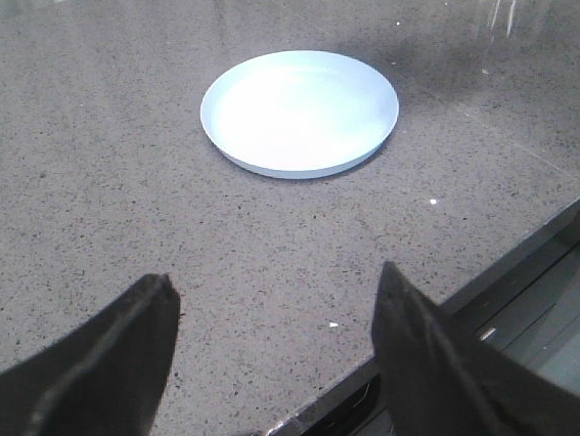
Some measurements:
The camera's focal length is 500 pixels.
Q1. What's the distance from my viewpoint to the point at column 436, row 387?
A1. Approximately 0.088 meters.

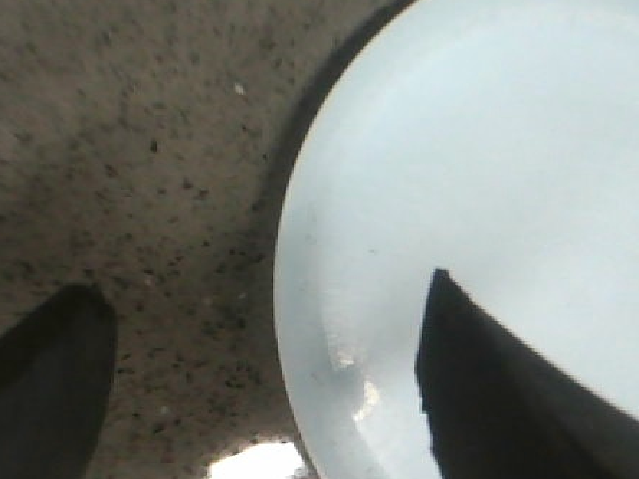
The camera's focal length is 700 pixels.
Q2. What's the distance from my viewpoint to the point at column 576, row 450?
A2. Approximately 0.077 meters.

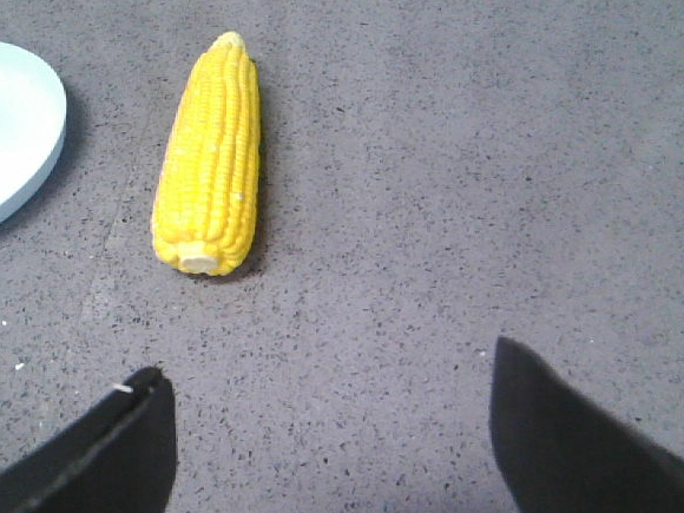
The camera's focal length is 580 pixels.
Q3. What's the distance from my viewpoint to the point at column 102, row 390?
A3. Approximately 0.269 meters.

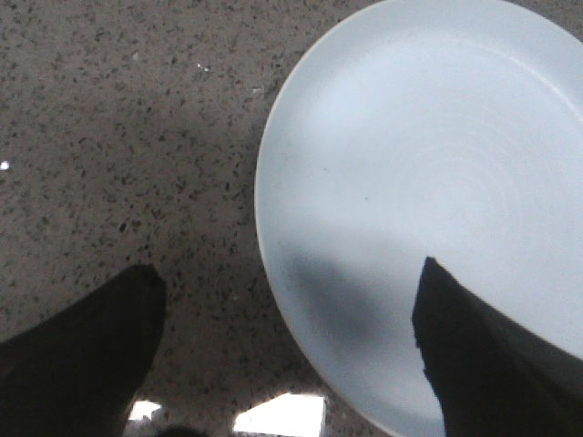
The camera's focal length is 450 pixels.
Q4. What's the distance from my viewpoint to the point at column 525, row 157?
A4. Approximately 0.216 meters.

